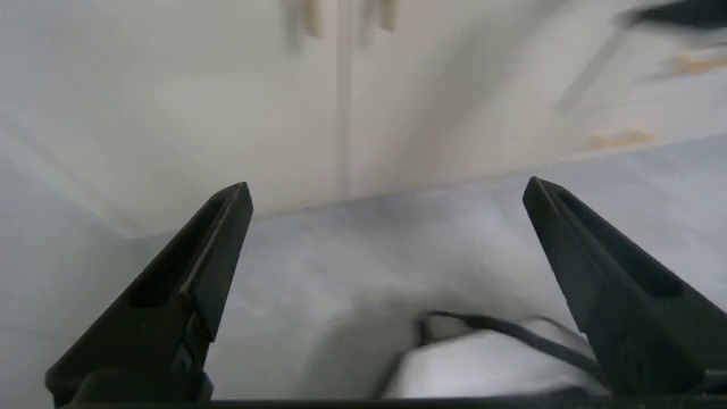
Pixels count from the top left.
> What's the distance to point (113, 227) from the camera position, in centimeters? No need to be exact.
65 centimeters
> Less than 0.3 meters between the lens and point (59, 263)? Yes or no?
no
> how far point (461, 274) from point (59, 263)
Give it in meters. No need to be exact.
0.74 meters
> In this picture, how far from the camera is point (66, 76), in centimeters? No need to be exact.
39 centimeters
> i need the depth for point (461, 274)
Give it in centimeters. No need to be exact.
86 centimeters
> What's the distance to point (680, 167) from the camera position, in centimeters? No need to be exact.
105 centimeters
